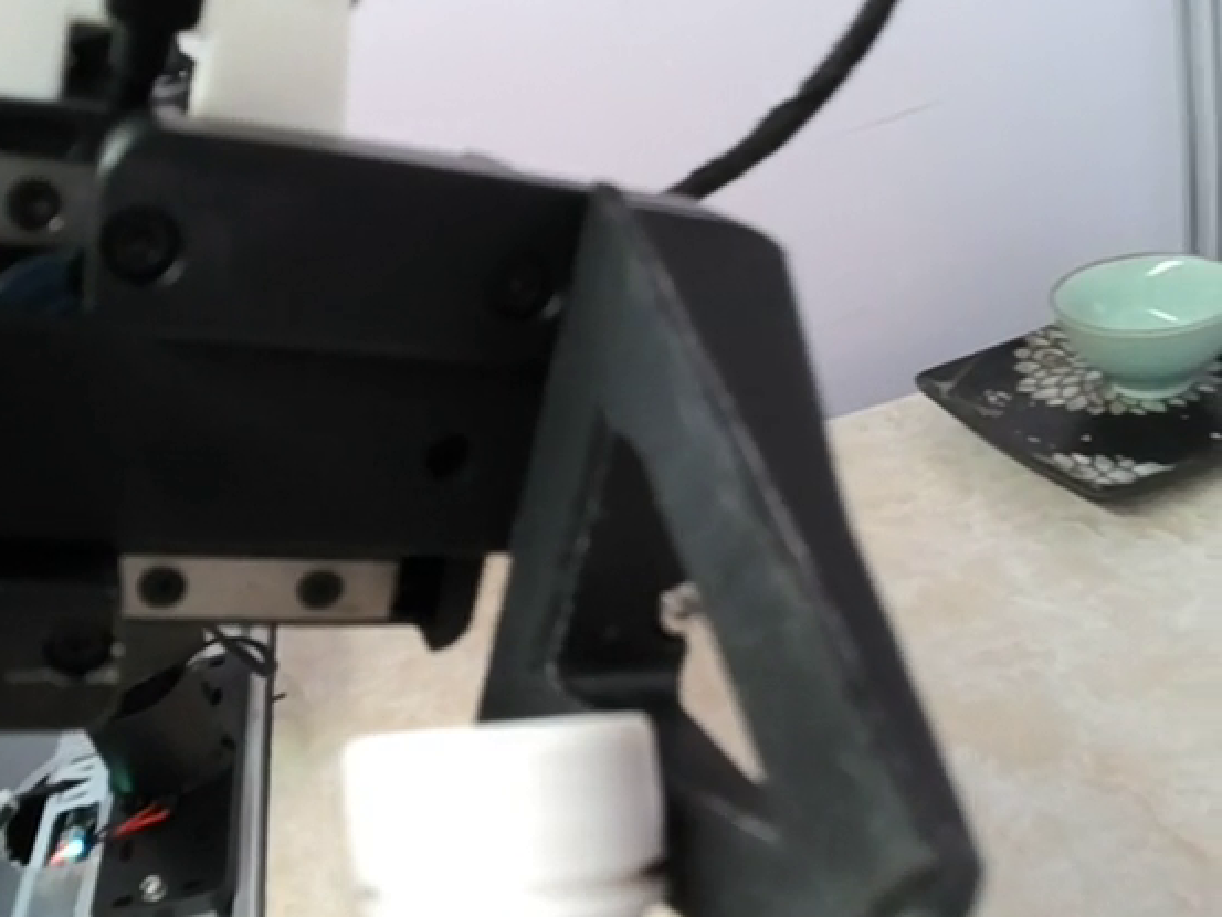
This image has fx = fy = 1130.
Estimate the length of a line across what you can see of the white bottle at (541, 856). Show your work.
Actual size ≈ 2.5 cm
Endpoints: (352, 856), (661, 856)
Apparent size = 661 − 352 = 309 px
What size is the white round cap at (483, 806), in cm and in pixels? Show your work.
Actual size ≈ 2.4 cm
Endpoints: (348, 819), (659, 791)
Apparent size = √((659 − 348)² + (819 − 791)²) = 312 px
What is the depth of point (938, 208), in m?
0.744
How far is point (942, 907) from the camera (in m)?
0.064
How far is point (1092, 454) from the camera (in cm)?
59.9
